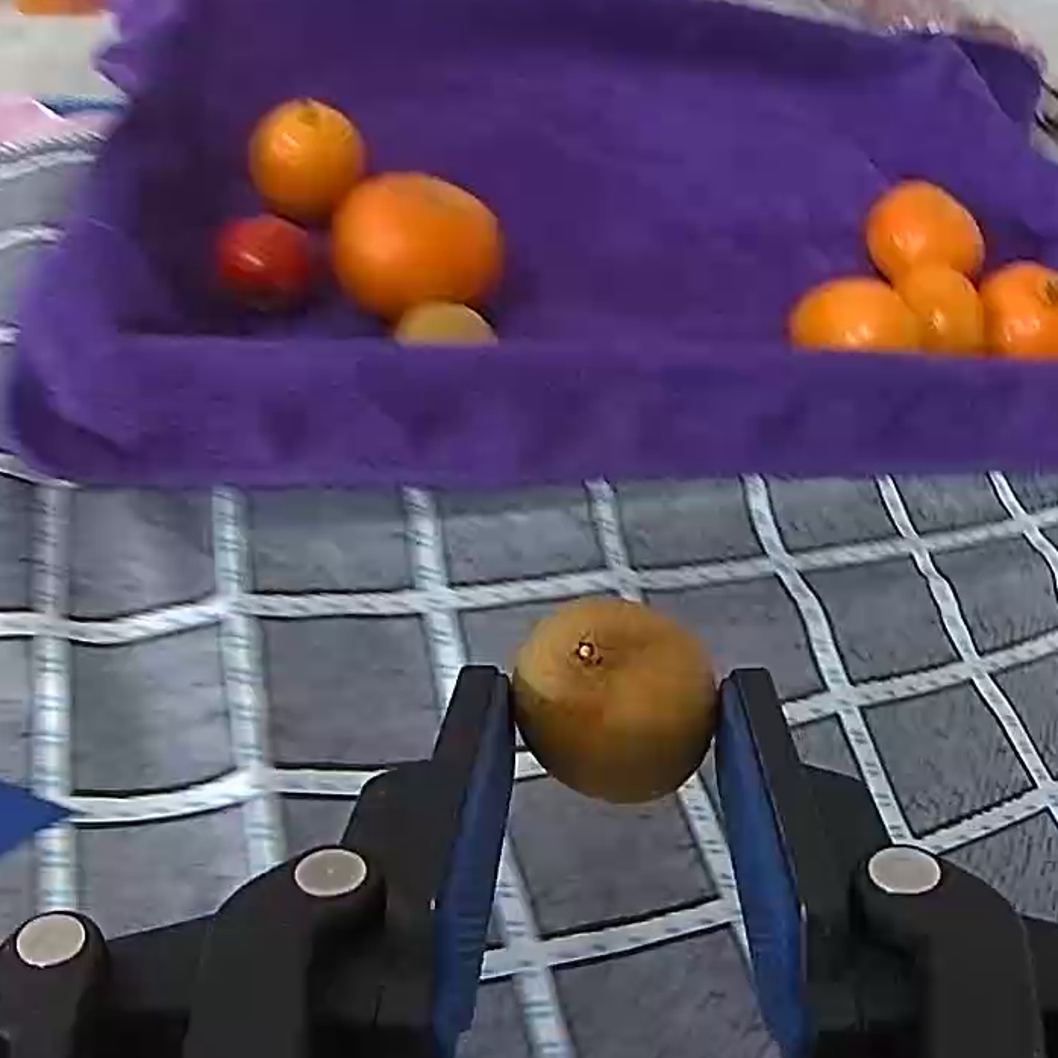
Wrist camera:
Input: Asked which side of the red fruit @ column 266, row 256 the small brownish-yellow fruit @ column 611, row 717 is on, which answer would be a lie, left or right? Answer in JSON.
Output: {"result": "left"}
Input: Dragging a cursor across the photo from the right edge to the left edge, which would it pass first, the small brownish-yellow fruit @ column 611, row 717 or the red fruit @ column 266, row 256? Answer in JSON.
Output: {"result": "the small brownish-yellow fruit"}
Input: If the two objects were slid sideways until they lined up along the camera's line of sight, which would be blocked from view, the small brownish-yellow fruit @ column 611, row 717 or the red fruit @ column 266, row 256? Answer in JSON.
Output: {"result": "the red fruit"}
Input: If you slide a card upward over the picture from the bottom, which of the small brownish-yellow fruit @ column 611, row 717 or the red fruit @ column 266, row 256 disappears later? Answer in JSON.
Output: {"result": "the red fruit"}
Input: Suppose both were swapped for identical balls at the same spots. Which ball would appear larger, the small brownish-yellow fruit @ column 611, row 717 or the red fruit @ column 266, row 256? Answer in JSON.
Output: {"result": "the small brownish-yellow fruit"}
